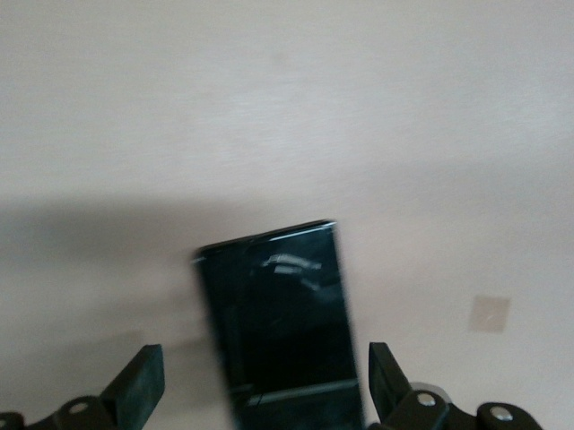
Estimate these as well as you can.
Question: Quick one: depth of the point at (x=100, y=363)?
Answer: Its depth is about 16.3 cm.

Question: distance camera the phone at (x=277, y=313)
Answer: Close to 17.6 cm.

Question: How far does the point at (x=552, y=44) sit from the phone at (x=277, y=313)?
Answer: I get 22.2 cm.

Question: What's the camera depth reading for the point at (x=552, y=44)?
Answer: I'd say 20.3 cm.

Question: Give me the direct distance from the point at (x=28, y=316) to the point at (x=51, y=103).
Answer: Somewhere around 9.4 cm.

